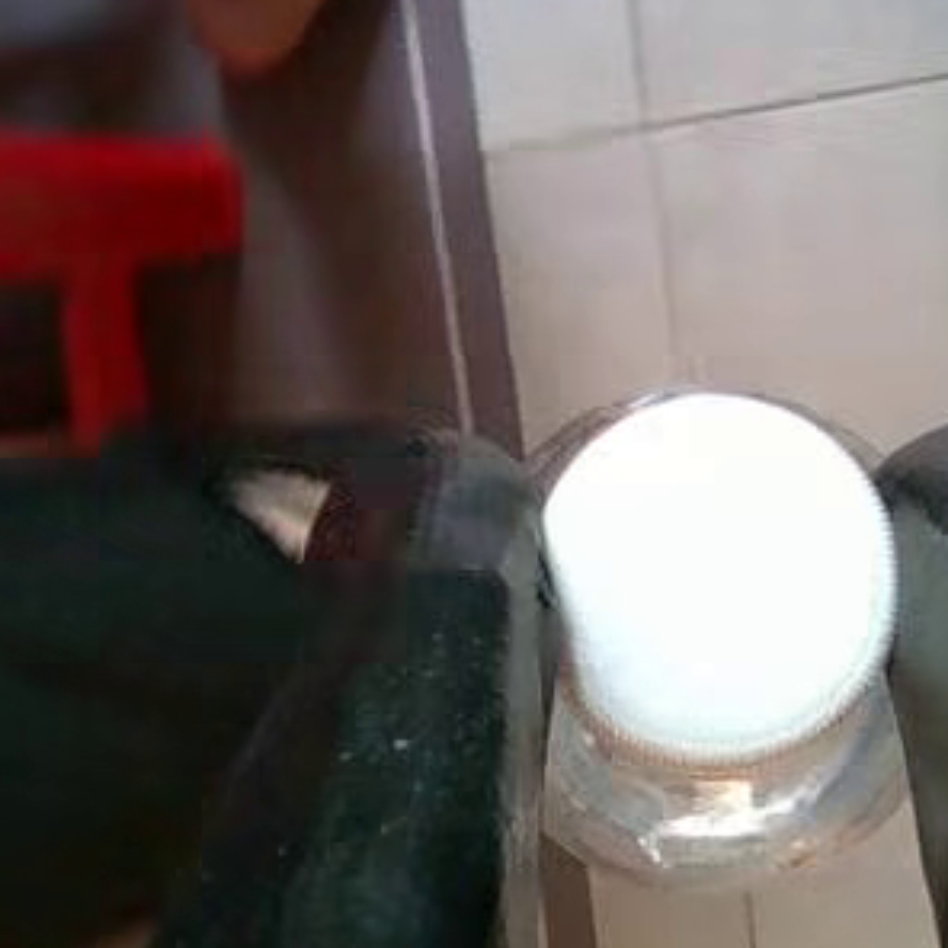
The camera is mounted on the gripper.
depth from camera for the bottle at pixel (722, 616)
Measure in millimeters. 90 millimeters
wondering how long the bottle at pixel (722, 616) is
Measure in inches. 1.5 inches
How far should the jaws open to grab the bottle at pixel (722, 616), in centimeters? 2.3 centimeters
